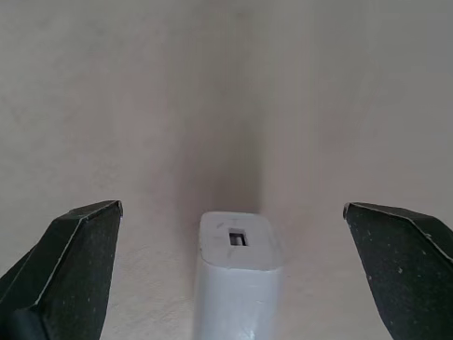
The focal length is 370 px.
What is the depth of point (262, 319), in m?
0.10
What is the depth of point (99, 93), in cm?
12.5
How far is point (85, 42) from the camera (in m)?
0.12
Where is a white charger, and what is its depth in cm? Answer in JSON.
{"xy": [237, 275], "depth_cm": 9.1}
